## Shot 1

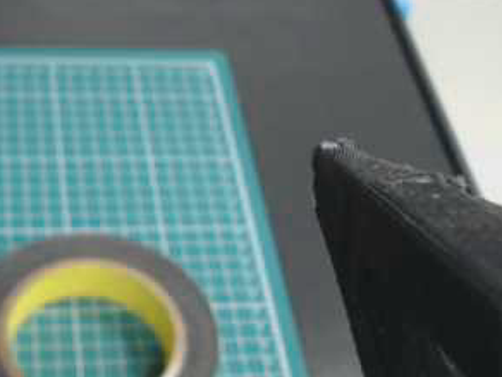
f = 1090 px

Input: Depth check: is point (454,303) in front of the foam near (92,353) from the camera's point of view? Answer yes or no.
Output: Yes.
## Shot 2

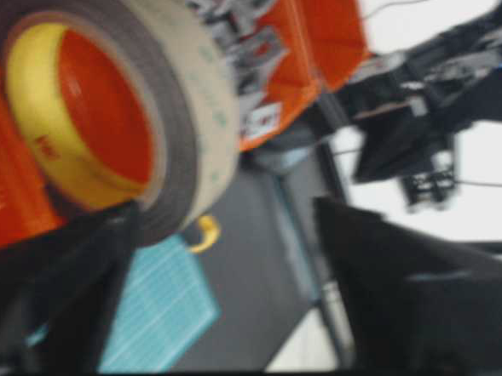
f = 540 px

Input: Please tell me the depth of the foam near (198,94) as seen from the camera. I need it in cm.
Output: 18.3 centimetres.
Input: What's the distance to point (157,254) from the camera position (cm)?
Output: 61.2 centimetres.
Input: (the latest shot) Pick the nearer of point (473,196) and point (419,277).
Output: Point (419,277).
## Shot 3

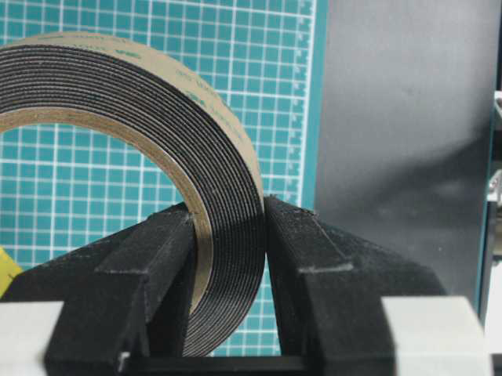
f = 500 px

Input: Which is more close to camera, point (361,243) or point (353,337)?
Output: Point (353,337).
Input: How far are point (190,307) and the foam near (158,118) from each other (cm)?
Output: 5.6 centimetres.
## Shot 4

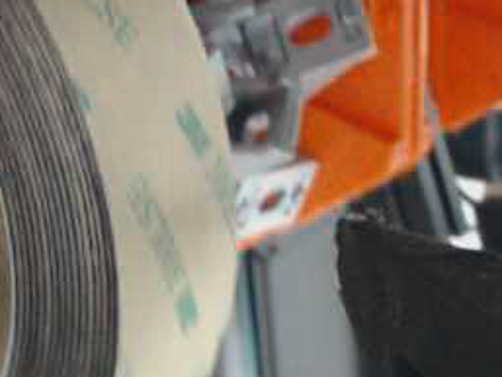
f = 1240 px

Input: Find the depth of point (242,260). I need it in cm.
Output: 77.2 centimetres.
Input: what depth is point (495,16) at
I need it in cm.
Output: 38.9 centimetres.
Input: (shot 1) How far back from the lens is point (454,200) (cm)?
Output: 13.3 centimetres.
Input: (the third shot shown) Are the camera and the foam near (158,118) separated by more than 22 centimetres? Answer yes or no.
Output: No.
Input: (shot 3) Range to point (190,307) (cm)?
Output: 14.3 centimetres.
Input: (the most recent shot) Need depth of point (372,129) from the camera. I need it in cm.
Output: 30.4 centimetres.
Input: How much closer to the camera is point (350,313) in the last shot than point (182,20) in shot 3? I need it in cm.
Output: 13.1 centimetres.
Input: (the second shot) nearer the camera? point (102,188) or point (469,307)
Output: Point (469,307).
